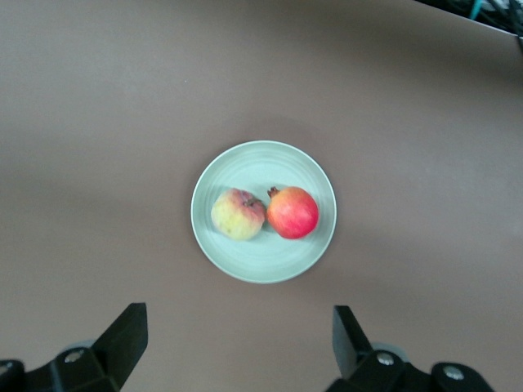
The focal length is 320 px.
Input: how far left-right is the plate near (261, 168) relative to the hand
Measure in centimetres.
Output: 1.1 centimetres right, roughly.
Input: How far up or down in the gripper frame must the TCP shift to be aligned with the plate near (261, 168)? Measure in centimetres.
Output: The gripper should go 6.5 centimetres up.
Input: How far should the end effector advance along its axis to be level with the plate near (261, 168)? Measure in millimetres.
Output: I'd say 348 millimetres.
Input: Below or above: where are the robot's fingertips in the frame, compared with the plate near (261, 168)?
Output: In the frame, the robot's fingertips are below the plate near (261, 168).
